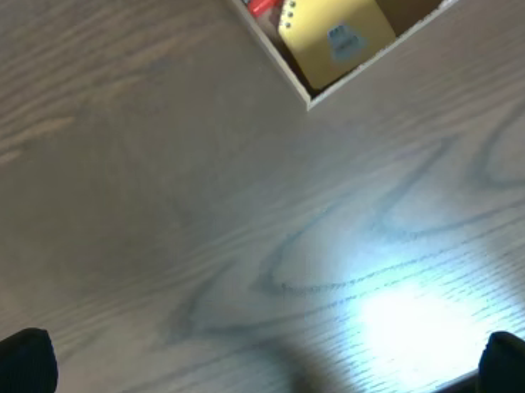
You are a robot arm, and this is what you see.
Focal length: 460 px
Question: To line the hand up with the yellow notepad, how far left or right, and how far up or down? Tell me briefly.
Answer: The offset is 0.060 metres right and 0.024 metres up.

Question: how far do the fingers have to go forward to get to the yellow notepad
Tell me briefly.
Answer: 0.323 metres.

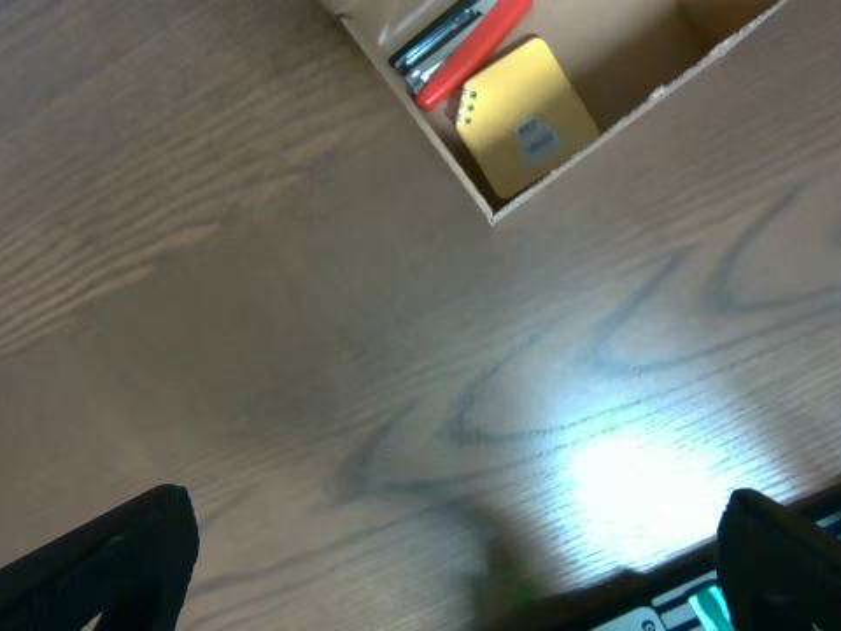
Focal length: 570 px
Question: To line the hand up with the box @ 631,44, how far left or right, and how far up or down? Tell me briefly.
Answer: The offset is 0.121 metres right and 0.069 metres up.

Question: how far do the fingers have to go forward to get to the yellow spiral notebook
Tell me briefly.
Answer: 0.329 metres.

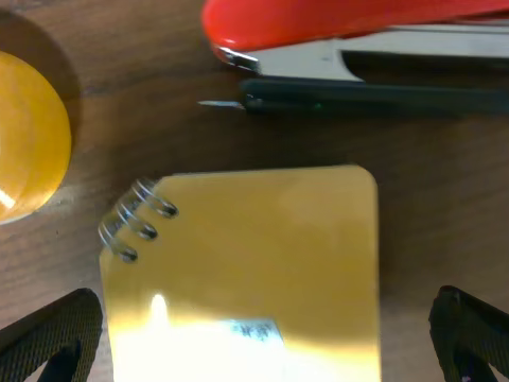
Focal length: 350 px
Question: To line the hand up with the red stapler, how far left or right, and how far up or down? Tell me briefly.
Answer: The offset is 0.006 metres right and 0.070 metres up.

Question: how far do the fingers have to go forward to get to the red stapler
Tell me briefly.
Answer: 0.021 metres.

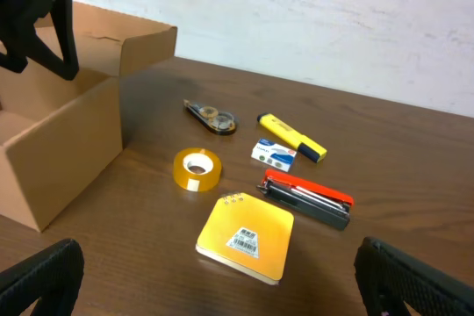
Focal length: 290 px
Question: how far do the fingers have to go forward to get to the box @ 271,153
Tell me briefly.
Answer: 0.265 metres.

